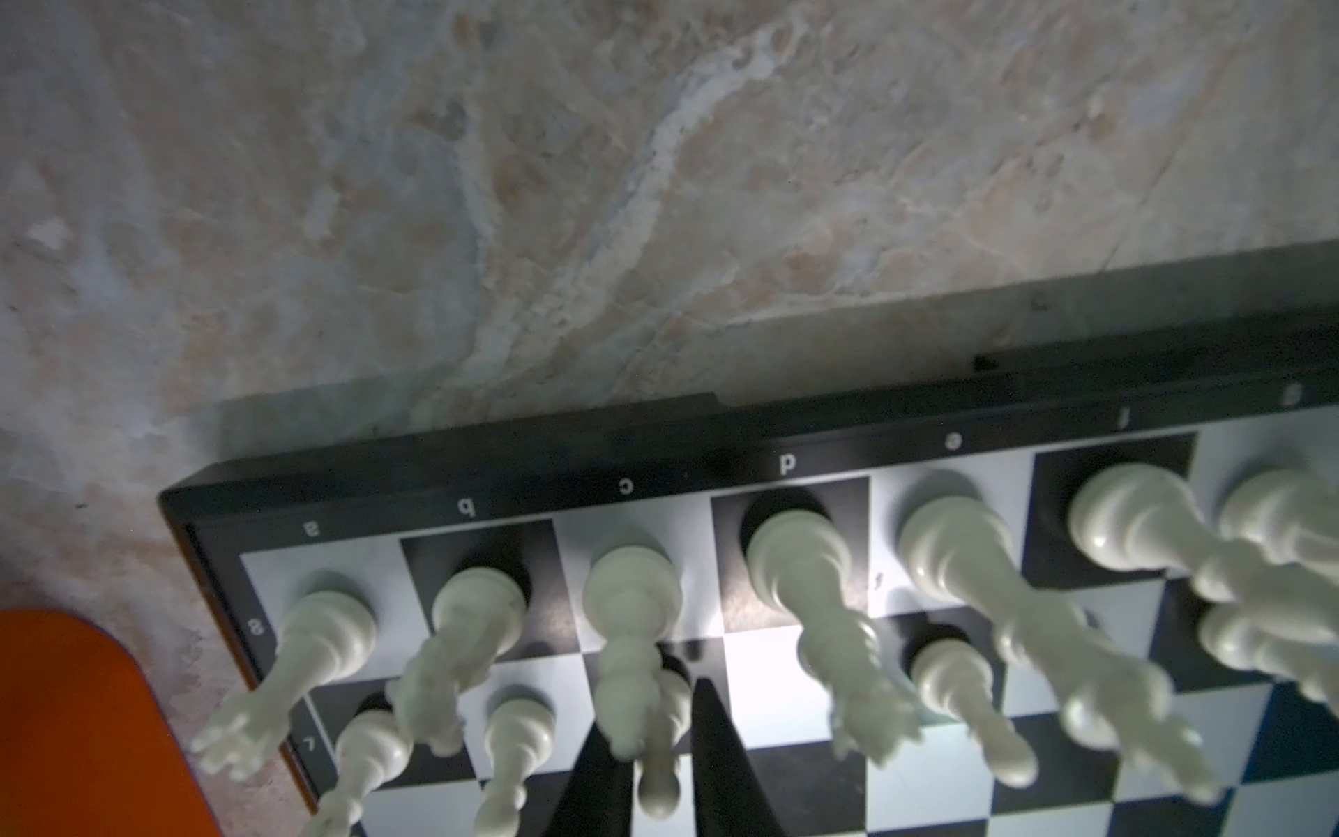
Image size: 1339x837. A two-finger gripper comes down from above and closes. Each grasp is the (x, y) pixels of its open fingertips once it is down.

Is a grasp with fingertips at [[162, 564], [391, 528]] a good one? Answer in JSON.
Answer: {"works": false, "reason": "misses"}

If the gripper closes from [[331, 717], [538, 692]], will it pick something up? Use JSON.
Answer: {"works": false, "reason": "slips"}

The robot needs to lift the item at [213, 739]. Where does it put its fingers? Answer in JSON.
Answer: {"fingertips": [[234, 587], [395, 695]]}

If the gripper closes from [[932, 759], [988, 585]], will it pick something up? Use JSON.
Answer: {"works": false, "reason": "blocked"}

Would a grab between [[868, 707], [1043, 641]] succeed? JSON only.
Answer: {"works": true}

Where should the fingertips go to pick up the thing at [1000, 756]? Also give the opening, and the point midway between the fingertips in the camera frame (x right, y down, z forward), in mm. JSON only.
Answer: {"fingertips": [[836, 700], [1083, 656]], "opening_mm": 52, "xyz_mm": [63, 49, 100]}

